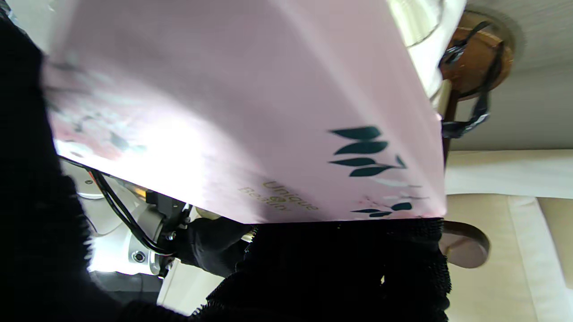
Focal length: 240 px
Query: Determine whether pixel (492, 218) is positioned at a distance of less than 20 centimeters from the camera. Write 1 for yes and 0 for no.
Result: 0
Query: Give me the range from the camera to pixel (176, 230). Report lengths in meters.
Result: 0.246 meters
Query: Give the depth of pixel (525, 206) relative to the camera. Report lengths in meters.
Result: 0.340 meters
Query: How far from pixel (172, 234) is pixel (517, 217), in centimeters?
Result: 45.5 centimeters
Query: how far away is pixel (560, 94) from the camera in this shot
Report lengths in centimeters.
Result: 23.5 centimeters
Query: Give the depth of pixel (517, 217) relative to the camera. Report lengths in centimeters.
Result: 34.2 centimeters
